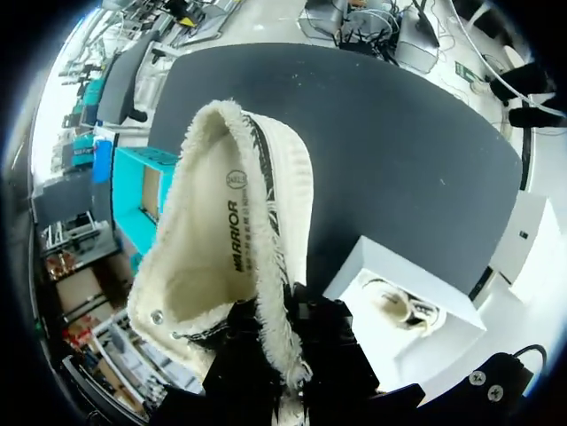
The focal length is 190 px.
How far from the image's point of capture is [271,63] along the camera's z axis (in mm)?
337

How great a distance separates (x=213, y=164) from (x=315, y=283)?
0.39m

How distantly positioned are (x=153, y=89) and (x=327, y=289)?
244.7cm

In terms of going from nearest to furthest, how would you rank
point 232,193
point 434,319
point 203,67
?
point 232,193 < point 434,319 < point 203,67

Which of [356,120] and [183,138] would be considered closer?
[356,120]

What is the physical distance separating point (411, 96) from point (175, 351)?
0.51 metres

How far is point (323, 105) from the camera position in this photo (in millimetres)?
329

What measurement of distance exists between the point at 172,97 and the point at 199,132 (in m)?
0.64

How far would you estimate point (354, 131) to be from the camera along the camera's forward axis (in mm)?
323

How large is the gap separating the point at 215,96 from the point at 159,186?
38.2 cm

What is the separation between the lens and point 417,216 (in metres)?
0.32

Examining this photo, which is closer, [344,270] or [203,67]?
[344,270]

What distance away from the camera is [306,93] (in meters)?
0.33

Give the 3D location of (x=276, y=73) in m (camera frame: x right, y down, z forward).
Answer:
(-0.027, -0.338, 0.340)

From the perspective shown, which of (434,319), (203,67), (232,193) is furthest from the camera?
(203,67)

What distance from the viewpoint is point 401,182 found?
1.032 ft

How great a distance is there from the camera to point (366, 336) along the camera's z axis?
399 millimetres

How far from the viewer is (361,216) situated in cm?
35.9

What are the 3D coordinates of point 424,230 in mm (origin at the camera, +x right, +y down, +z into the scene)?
(283, 24, 315)

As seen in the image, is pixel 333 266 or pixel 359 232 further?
pixel 333 266

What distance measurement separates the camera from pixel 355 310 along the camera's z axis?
0.40 metres

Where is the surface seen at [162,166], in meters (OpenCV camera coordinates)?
(-0.286, -0.119, 0.344)

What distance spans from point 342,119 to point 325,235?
24.5 centimetres
